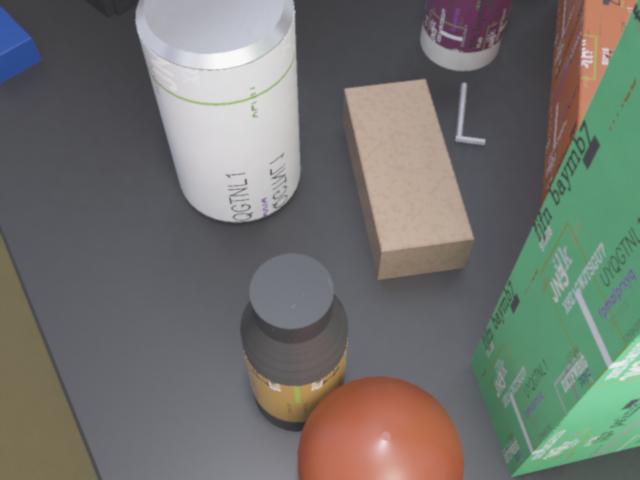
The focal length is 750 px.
1. Does the camera see the bottle located at [293, 339] from a shorter distance than the can located at [227, 100]?
A) Yes B) No
A) Yes
2. From where this photo was taken, how far away is the hex key located at [461, 120]?
A) 43cm B) 26cm
A) 43cm
3. is the point at [549, 456] nearer to camera compared to the box located at [405, 180]
A) No B) Yes
B) Yes
4. Tell me how far into the scene the point at [114, 409] sits, measured from the camera.
A) 129cm B) 35cm C) 18cm D) 67cm
B) 35cm
